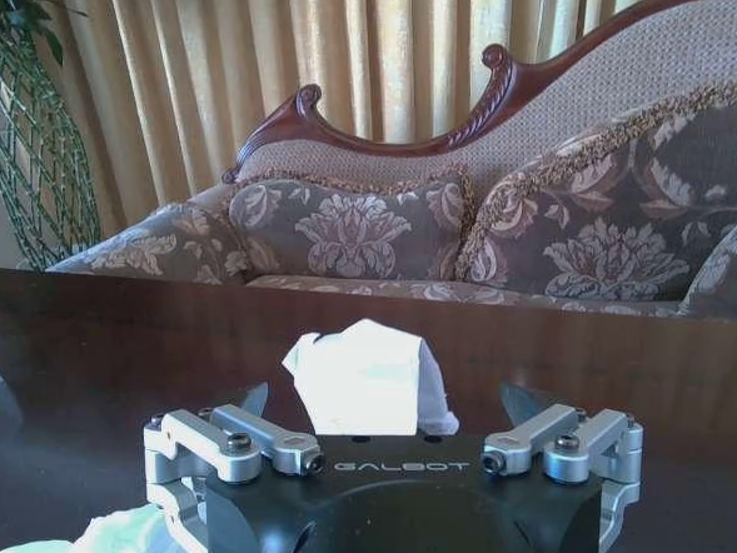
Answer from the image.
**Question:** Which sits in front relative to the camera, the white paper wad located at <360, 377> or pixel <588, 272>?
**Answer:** white paper wad located at <360, 377>

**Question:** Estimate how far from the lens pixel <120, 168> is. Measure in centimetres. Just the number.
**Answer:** 245.8

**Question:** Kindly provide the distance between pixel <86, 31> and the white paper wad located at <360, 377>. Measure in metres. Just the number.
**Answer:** 2.612

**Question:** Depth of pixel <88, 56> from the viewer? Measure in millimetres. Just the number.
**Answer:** 2241

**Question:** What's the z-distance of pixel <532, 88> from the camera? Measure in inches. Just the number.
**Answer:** 54.4

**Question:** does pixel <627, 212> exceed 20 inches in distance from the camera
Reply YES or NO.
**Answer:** YES

